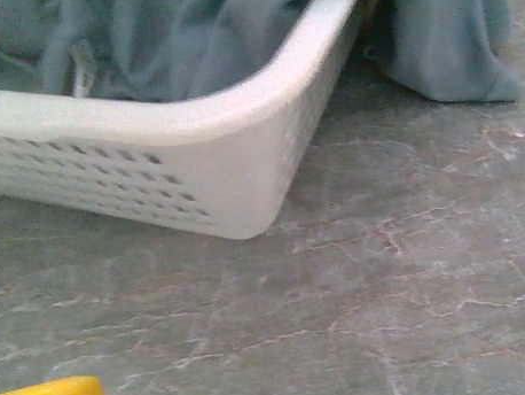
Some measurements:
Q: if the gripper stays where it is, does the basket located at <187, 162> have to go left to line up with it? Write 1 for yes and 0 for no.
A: 0
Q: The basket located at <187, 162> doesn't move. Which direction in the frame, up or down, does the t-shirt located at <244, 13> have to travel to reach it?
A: down
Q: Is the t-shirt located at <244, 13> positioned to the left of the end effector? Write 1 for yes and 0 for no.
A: 1
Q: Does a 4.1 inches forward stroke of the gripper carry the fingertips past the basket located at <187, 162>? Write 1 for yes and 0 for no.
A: 1
